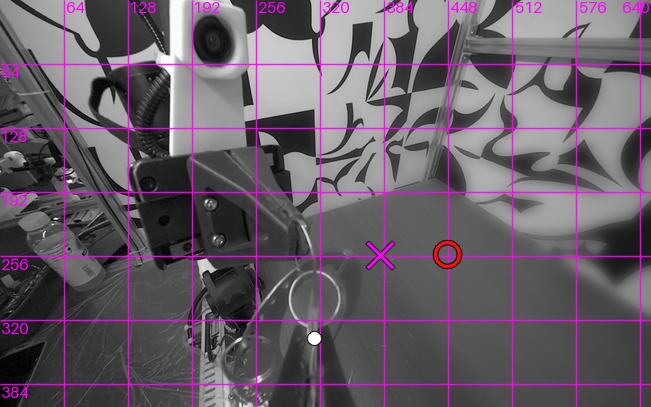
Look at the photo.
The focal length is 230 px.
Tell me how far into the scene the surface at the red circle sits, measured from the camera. 587 mm.
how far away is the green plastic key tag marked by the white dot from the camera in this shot 81 mm.
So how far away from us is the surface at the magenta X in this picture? 599 mm.
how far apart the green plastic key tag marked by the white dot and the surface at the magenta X 555 mm.
